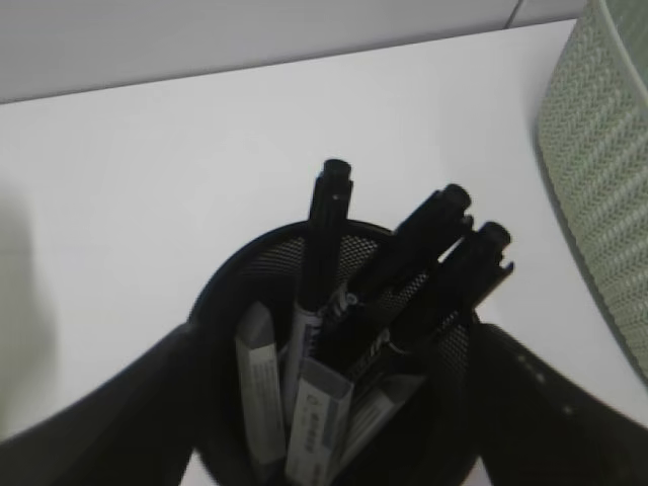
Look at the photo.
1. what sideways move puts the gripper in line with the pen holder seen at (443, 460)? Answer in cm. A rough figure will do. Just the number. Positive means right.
+3
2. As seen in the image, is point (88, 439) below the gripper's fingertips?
yes
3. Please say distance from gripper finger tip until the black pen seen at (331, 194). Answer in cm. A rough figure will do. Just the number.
4
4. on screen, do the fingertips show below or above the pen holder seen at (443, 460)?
above
